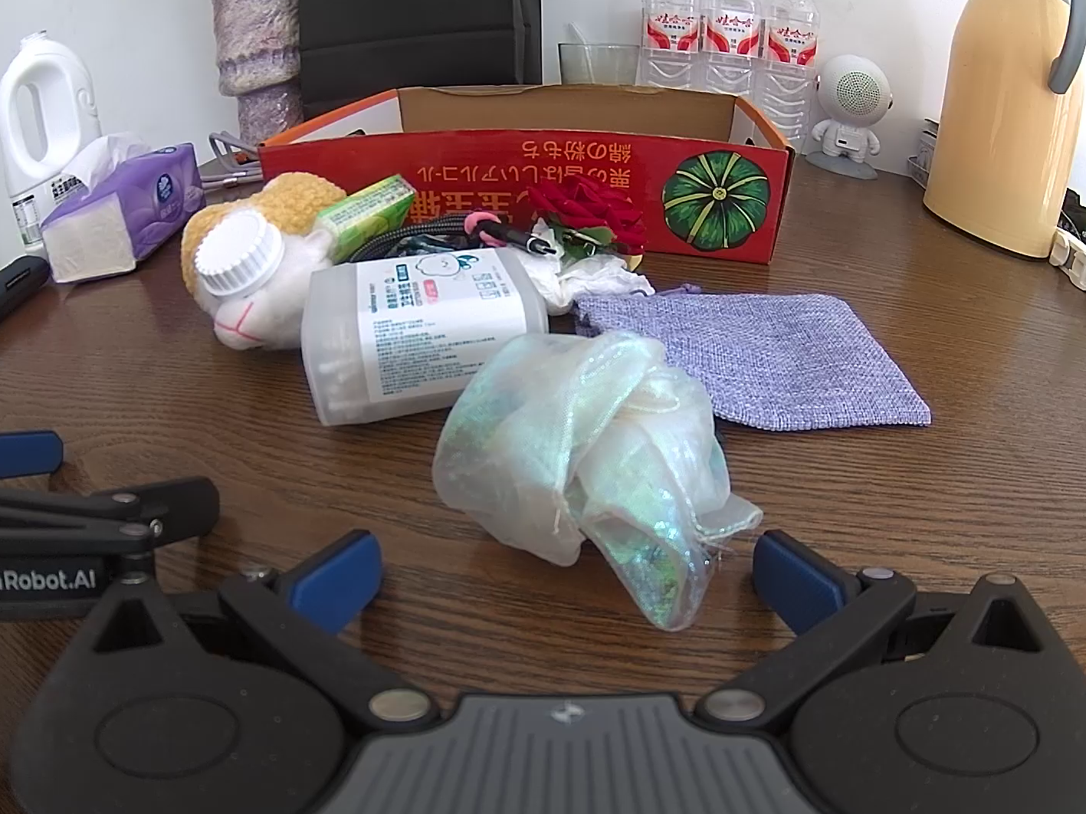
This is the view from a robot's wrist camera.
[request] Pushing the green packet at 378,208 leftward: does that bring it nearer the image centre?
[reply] no
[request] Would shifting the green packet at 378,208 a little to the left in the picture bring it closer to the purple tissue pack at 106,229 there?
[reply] yes
